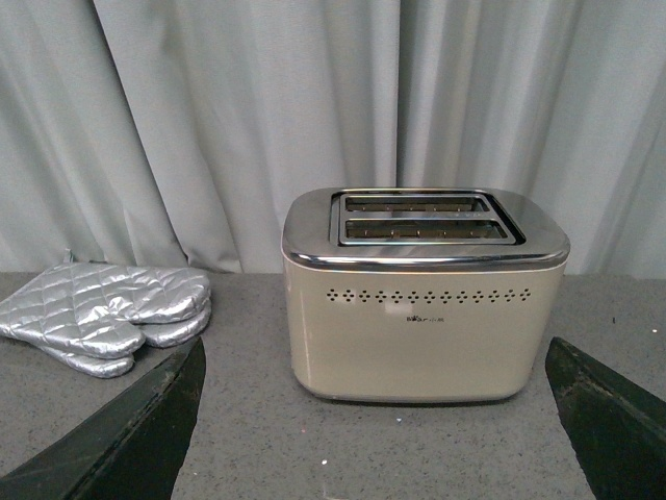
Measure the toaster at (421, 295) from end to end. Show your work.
True span ≈ 23.3 cm
Endpoints: (286, 295), (556, 295)
Apparent span = 556 − 286 = 270 px
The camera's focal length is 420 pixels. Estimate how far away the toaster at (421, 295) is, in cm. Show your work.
Depth = focal length × true span / apparent span = 420 × 23.3 / 270 = 36.2 cm
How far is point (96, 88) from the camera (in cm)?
48.2
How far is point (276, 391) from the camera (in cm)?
44.1
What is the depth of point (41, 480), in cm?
5.8
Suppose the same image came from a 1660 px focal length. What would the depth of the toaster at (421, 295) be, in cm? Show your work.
Depth = focal length × true span / apparent span = 1660 × 23.3 / 270 = 143.3 cm
